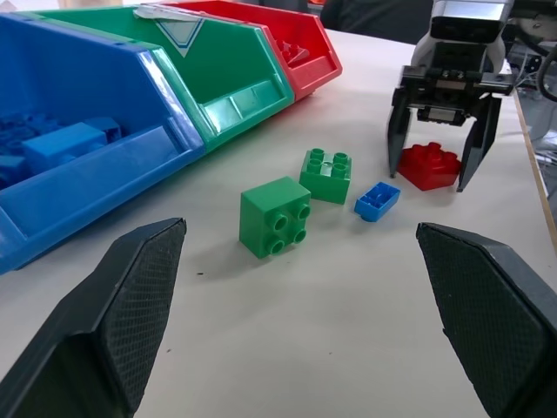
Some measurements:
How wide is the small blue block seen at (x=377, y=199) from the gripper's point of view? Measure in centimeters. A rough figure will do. about 2 centimeters
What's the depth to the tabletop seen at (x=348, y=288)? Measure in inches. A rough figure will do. about 7 inches
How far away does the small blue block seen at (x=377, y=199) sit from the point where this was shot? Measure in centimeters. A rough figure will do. about 21 centimeters
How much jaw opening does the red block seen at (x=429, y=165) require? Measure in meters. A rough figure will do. about 0.04 meters
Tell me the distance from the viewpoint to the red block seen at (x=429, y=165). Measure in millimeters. about 238 millimeters
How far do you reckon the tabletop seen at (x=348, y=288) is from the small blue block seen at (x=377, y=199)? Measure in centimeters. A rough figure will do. about 7 centimeters
